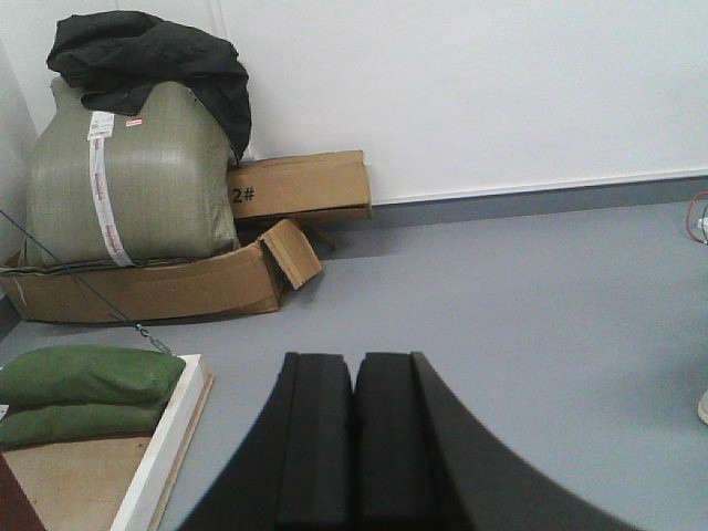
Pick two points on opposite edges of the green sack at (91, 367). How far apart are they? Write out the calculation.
Actual size ≈ 14.2 cm
Edges: (91, 345), (93, 402)
Size in pixels = √((93 - 91)² + (402 - 345)²) = 57 px
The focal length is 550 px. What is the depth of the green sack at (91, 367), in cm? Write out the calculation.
Depth = focal length × actual size / size in pixels = 550 × 14.2 / 57 = 137.0 cm
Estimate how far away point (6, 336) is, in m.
1.875
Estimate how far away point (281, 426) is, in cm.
10.5
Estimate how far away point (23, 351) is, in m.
1.796
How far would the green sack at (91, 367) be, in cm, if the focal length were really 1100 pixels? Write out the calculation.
Depth = focal length × actual size / size in pixels = 1100 × 14.2 / 57 = 274.0 cm
